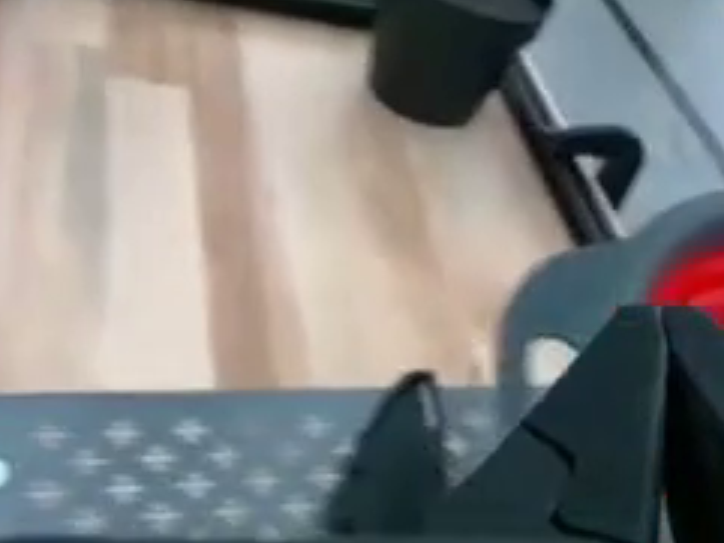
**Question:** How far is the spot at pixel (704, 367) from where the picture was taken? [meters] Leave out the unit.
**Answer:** 0.082

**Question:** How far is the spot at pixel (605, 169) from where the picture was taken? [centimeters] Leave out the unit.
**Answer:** 66.4

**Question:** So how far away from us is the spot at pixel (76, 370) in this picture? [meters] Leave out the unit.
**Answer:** 0.446

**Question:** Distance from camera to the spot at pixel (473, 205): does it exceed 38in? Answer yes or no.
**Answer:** No

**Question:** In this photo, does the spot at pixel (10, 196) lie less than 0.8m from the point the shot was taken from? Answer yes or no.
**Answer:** Yes

